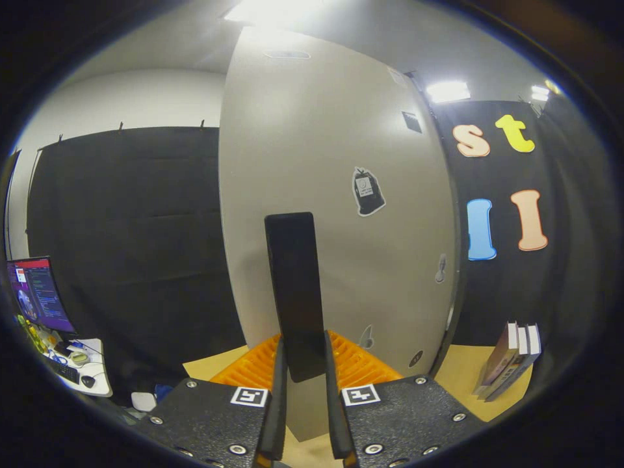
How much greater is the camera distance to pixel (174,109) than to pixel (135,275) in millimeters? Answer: 150 mm
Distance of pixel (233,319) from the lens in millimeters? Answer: 1091 mm
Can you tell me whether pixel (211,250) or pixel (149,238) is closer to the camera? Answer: Pixel (149,238)
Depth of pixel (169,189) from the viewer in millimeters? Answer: 932 mm
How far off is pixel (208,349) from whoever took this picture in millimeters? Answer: 955 mm
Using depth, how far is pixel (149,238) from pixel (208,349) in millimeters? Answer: 781 mm
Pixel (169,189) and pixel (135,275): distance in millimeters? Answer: 547 mm
